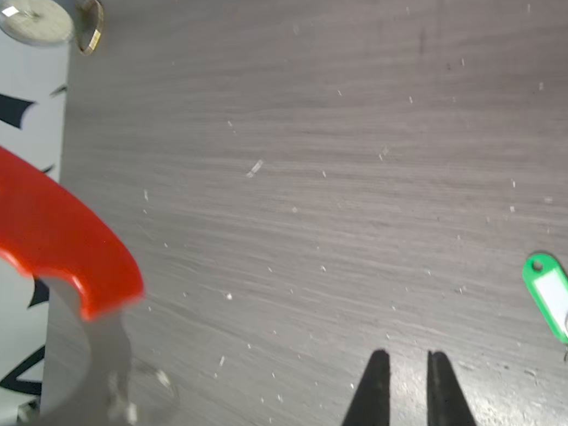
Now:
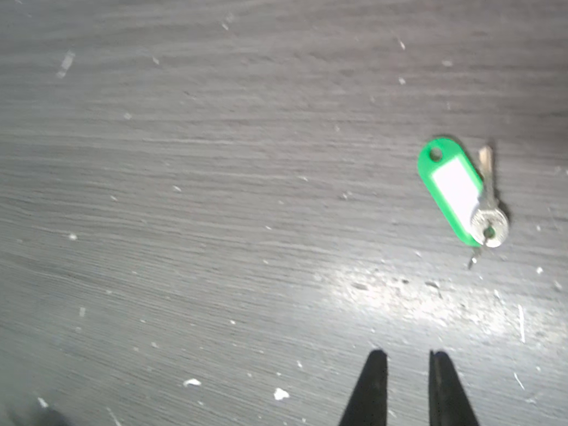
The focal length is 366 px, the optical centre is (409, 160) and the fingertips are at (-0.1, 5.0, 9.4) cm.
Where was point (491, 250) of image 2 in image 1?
out of view
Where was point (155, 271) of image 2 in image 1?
[293, 333]
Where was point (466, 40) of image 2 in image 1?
[563, 185]
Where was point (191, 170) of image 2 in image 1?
[337, 255]
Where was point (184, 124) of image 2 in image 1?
[338, 220]
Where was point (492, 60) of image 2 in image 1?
out of view
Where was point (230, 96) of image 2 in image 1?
[377, 204]
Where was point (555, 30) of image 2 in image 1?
out of view
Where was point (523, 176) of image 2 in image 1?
out of view
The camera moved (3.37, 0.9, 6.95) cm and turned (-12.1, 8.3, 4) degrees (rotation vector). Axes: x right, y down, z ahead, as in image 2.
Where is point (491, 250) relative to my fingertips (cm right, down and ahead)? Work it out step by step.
Same point in image 1: out of view, so can't triangulate
Estimated depth ≈ 16.1 cm
Right of the camera ≈ 3.6 cm
Down from the camera ≈ 3.7 cm
From the fingertips = (right, down, depth) - fingertips = (3.6, 3.7, 16.1) - (-0.1, 5.0, 9.4) = (3.7, -1.3, 6.7) cm
If I closed now, would that point be between the fingertips? no
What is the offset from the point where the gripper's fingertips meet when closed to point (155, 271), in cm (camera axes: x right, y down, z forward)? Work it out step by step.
Same point in image 1: (293, 333)
Lens distortion: small
Corrected for the turn = (293, 333) rotated by (12.1, -8.3, -4) degrees = (253, 261)
Parallax in x = 253 - 155 = 98 px
Pixels from centre = 253 - 409 = -156 px
Depth = (focal length · move right - pixels from centre · move ahead) / parallax = (366 · 3.37 - (-156) · 6.95) / 98 = (1233.42 - (-1084.2)) / 98 = 2317.62 / 98 = 23.6 cm
Right of the camera ≈ -16.3 cm
Down from the camera ≈ 6.6 cm
From the fingertips = (right, down, depth) - fingertips = (-16.3, 6.6, 23.6) - (-0.1, 5.0, 9.4) = (-16.2, 1.6, 14.2) cm
If I closed now, would that point be between the fingertips? no
